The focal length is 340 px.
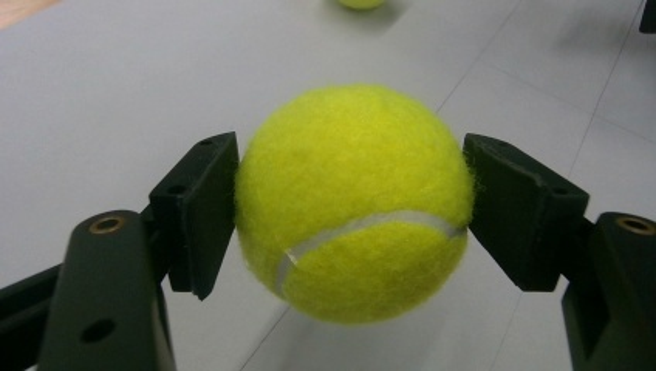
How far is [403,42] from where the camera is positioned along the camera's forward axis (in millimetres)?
271

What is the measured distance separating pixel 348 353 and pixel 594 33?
340mm

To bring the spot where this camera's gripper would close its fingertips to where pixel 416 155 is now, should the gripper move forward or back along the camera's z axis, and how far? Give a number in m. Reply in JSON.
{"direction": "back", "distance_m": 0.024}

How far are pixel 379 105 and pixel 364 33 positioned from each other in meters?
0.214

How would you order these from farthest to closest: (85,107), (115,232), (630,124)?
(630,124) → (85,107) → (115,232)

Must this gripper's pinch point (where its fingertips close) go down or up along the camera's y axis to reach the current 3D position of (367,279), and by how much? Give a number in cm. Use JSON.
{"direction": "down", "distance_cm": 2.7}

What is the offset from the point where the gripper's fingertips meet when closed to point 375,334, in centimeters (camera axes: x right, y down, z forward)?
(1.7, 7.5, 4.9)

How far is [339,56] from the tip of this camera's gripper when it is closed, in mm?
177

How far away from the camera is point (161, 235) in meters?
0.077

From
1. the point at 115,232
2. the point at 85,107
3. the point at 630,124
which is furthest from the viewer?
the point at 630,124

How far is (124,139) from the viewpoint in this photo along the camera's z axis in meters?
0.205

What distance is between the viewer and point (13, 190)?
183 mm

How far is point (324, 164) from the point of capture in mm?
81

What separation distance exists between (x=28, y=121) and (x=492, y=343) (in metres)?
0.294

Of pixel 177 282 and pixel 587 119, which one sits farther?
pixel 587 119

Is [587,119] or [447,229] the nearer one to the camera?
[447,229]

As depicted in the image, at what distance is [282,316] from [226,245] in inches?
3.01

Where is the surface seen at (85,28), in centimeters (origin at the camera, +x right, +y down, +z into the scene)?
(-18.7, -12.2, 25.7)

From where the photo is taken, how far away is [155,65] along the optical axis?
9.44 inches

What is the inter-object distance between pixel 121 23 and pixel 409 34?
23.0cm

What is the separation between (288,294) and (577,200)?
7.3 centimetres

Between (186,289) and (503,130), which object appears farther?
(503,130)

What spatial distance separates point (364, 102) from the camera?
0.088 m

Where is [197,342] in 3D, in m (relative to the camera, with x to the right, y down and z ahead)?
(-0.059, 0.071, 0.150)

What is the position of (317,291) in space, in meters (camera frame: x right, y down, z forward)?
(-0.002, 0.027, 0.084)

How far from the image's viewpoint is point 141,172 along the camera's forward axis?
194 millimetres

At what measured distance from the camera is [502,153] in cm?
9.4
